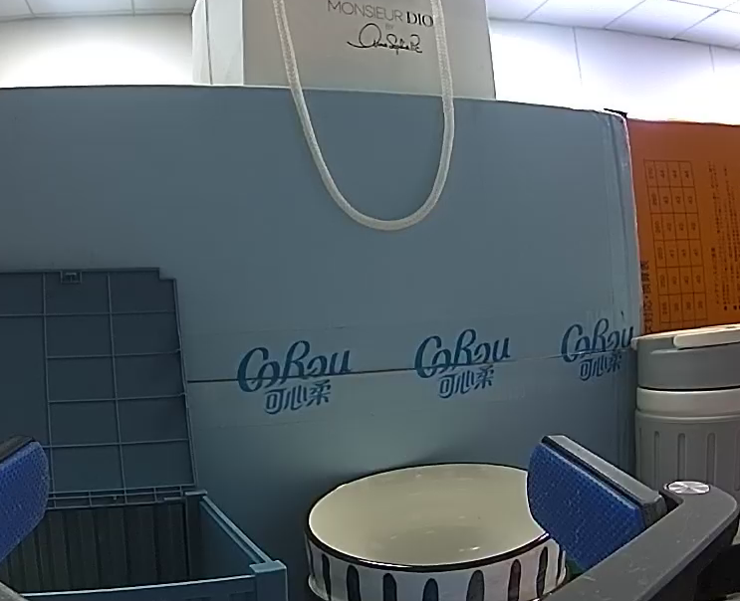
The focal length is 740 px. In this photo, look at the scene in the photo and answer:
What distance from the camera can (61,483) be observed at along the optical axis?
27.2 cm

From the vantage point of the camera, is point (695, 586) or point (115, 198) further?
point (115, 198)

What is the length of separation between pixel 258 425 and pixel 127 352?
0.069 meters

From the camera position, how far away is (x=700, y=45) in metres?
4.505

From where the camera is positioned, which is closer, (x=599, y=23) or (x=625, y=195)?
(x=625, y=195)

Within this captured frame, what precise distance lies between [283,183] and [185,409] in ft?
0.376

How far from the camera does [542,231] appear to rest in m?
0.392

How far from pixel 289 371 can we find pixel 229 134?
113mm

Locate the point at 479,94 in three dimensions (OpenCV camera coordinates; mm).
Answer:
(65, -119, 420)

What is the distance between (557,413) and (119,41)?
3.959m

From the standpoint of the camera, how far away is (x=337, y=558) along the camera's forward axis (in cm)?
26.6

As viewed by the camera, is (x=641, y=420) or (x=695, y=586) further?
(x=641, y=420)

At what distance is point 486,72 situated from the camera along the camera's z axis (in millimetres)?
424

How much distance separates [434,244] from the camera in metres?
0.369

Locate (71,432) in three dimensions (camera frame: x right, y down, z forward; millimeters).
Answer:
(-120, 55, 281)

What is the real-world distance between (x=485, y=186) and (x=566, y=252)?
5.9cm

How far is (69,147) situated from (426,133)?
6.91 inches

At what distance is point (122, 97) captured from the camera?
32.0 cm

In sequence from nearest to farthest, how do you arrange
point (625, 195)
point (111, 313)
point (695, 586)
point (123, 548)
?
point (695, 586) → point (123, 548) → point (111, 313) → point (625, 195)

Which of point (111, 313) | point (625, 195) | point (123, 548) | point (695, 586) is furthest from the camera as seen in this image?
point (625, 195)

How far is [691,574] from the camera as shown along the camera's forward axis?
0.076 metres

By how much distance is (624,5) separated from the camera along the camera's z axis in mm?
3995

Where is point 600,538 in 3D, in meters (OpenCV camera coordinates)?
(0.033, 0.033, 0.097)
